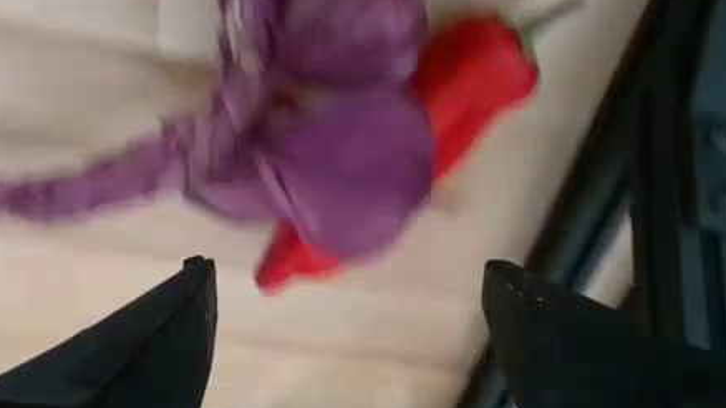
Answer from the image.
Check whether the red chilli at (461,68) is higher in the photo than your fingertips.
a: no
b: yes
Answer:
b: yes
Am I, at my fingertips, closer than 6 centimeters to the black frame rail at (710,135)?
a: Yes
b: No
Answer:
b: No
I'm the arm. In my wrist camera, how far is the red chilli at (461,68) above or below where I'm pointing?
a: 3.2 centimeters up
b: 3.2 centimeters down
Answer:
a: 3.2 centimeters up
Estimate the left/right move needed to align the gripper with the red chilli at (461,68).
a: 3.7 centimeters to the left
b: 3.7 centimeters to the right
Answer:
b: 3.7 centimeters to the right
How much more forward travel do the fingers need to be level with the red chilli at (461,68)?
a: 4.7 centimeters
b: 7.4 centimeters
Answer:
b: 7.4 centimeters
